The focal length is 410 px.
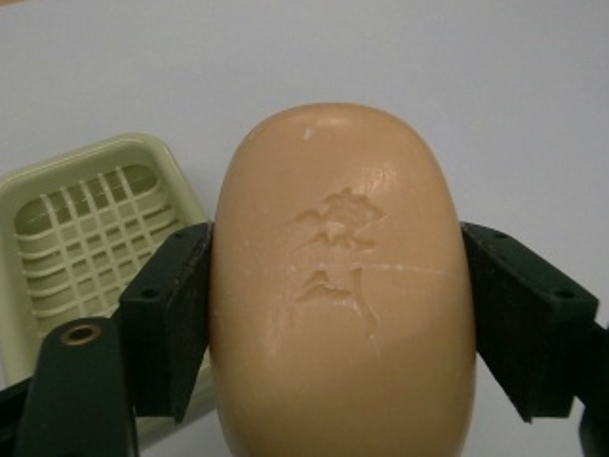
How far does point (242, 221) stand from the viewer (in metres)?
0.082

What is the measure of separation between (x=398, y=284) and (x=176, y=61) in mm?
249

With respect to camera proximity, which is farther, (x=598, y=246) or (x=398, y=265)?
(x=598, y=246)

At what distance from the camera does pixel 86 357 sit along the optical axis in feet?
0.194

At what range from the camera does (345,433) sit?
0.227 feet

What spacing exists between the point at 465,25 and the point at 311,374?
0.324 m

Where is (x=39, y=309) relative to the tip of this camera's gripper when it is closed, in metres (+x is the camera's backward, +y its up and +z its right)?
(-0.049, -0.026, -0.114)

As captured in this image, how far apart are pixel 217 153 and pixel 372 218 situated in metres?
0.168

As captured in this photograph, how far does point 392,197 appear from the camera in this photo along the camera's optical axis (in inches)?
3.22

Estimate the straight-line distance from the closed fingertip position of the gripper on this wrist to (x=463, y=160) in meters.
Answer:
0.160

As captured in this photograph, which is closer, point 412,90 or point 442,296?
point 442,296

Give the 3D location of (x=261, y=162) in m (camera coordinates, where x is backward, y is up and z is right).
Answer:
(-0.086, 0.014, -0.009)

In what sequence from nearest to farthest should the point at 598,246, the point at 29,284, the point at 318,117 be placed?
the point at 318,117 < the point at 29,284 < the point at 598,246

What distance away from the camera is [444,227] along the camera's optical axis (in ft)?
0.276

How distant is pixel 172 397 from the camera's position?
69 mm

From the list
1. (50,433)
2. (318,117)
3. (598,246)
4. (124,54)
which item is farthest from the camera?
(124,54)

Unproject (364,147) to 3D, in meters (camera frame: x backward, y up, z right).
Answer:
(-0.085, 0.017, 0.012)

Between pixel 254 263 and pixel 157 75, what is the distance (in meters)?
0.227

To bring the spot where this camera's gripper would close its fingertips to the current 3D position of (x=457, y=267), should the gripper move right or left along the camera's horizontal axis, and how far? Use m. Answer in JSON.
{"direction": "right", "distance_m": 0.024}

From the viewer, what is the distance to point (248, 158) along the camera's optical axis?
3.52 inches

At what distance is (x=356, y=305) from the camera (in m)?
0.074

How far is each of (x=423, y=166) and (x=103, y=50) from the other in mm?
264

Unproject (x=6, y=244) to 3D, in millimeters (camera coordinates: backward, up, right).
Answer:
(-164, -7, -123)

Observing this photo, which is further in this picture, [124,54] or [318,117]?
[124,54]

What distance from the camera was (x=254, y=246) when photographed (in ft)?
0.261

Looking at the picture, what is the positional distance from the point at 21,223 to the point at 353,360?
0.573 ft

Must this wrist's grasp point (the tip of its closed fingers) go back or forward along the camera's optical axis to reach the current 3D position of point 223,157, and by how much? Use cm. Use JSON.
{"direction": "forward", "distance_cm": 11.6}
